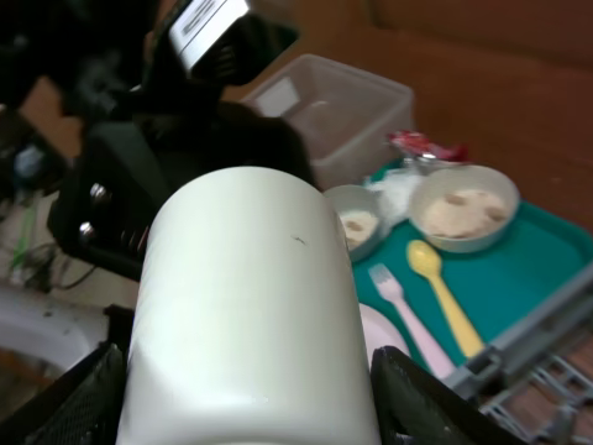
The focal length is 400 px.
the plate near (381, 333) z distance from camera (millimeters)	463
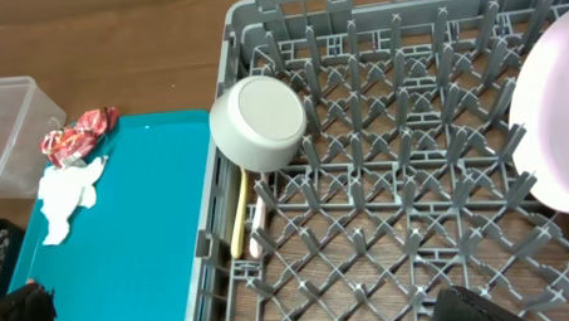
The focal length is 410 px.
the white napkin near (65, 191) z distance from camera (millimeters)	622
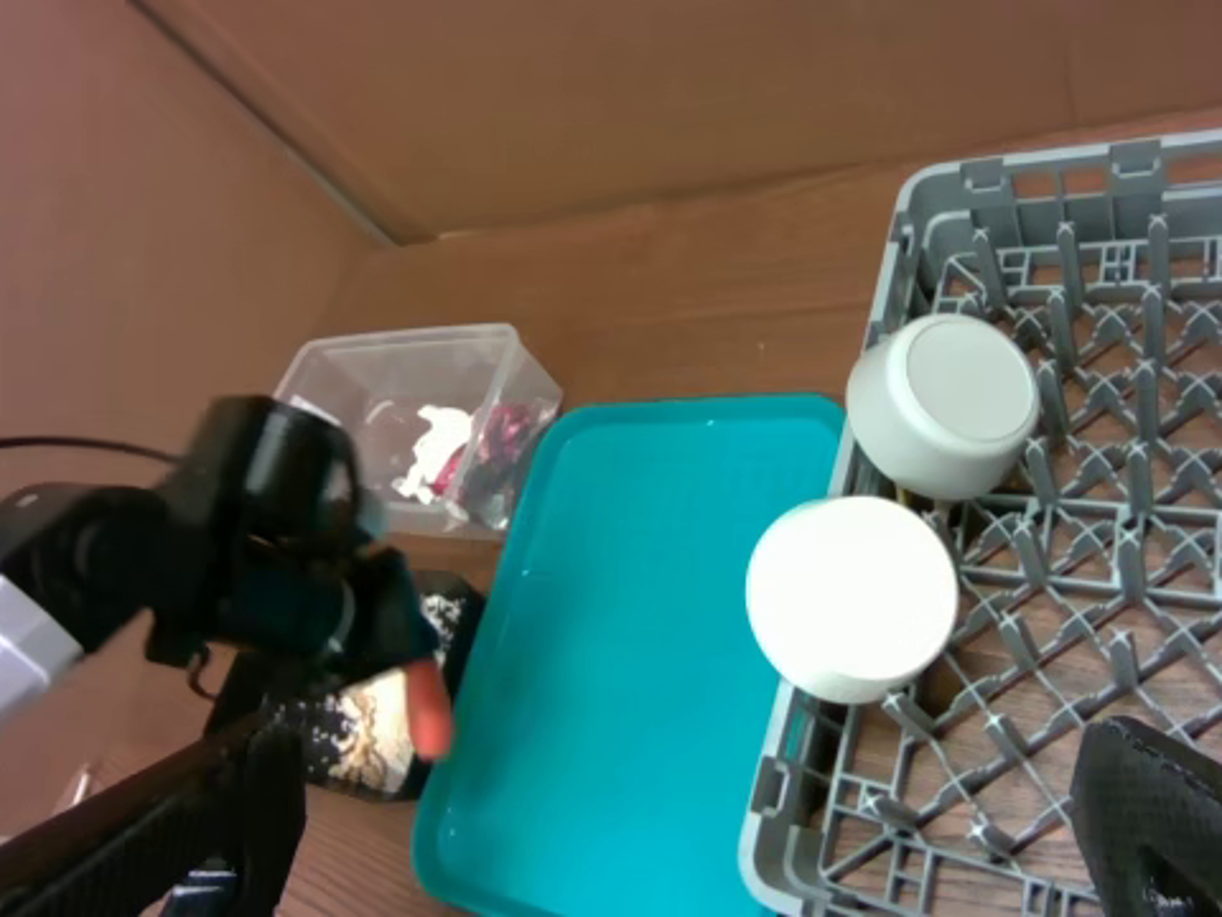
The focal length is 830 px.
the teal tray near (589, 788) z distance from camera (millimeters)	585
